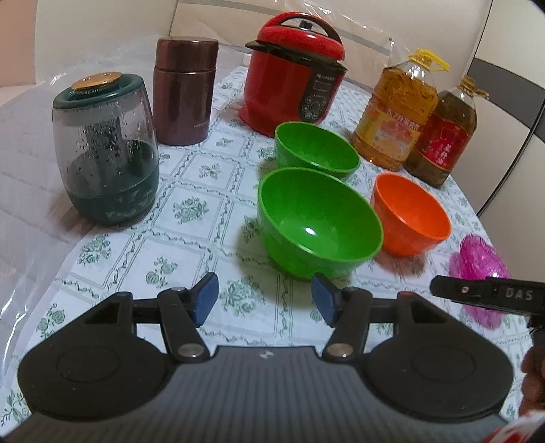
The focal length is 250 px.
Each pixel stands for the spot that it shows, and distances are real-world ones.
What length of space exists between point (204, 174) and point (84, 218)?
7.56 inches

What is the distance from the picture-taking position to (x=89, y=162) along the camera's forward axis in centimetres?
19.9

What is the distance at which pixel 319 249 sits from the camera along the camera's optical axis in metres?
0.318

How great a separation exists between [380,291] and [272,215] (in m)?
0.173

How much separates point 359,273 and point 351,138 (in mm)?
476

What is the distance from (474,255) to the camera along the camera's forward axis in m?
0.381

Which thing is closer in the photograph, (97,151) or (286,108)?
(97,151)

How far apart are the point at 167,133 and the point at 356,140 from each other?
0.481 meters

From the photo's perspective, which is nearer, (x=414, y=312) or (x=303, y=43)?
(x=414, y=312)

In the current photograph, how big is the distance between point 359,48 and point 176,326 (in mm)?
1963

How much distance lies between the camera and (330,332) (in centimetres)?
23.7

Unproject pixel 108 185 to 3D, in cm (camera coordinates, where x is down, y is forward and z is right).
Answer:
(-3.0, 22.1, -15.8)

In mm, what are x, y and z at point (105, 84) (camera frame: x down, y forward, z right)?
(-124, 183, -152)

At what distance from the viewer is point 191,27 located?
1.433m

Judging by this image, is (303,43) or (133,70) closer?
(303,43)

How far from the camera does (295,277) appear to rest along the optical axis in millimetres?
285

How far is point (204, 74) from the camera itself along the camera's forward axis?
37.2 cm

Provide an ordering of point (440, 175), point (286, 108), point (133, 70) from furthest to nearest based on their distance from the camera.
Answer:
point (133, 70) → point (440, 175) → point (286, 108)

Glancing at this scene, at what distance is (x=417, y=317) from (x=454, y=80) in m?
2.348

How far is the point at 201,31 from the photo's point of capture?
1458 mm

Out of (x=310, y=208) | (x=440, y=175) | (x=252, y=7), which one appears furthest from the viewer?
(x=252, y=7)

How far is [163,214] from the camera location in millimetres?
302

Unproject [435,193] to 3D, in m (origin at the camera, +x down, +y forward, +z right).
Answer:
(-0.058, 0.583, 0.468)
